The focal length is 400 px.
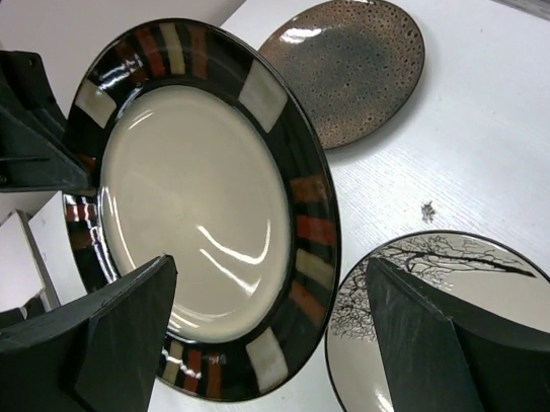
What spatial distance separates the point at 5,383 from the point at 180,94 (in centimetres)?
19.5

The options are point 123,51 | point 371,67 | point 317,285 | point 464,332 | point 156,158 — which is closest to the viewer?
point 464,332

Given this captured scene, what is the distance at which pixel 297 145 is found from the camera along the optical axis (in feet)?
0.604

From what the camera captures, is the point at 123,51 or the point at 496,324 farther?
the point at 123,51

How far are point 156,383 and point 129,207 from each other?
0.946 feet

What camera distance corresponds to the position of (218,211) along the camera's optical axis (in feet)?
0.765

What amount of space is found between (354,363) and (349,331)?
3.0 centimetres

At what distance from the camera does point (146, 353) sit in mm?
116

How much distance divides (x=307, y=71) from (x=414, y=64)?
14.5 centimetres

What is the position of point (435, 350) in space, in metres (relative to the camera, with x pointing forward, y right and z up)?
(0.086, 0.035, -0.031)

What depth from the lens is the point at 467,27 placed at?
49.5 centimetres

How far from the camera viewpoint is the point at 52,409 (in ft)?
0.223

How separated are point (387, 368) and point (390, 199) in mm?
340

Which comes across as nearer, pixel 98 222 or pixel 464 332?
pixel 464 332

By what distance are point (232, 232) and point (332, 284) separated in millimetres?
73

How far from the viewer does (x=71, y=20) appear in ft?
1.865

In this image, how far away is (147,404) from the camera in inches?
4.65

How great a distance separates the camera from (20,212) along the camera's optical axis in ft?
2.300

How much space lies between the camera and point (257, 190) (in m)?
0.212

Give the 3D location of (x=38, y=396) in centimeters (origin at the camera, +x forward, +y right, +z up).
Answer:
(6.4, -3.9, -3.1)

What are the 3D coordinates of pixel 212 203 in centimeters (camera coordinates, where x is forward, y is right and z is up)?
(23.5, -3.7, 0.1)

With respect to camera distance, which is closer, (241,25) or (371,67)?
(371,67)

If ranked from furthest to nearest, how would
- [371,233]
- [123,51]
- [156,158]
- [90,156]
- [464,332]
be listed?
[371,233] > [90,156] > [156,158] > [123,51] > [464,332]
